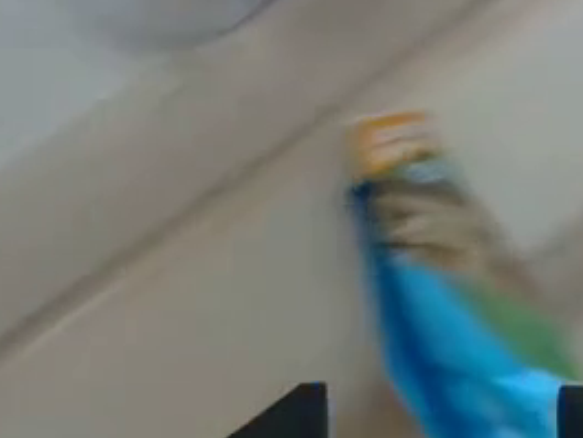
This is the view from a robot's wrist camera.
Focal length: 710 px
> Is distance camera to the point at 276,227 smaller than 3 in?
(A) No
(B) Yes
A
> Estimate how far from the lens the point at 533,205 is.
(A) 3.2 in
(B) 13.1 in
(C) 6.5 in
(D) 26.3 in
C
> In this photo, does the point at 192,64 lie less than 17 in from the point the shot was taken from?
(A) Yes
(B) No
A
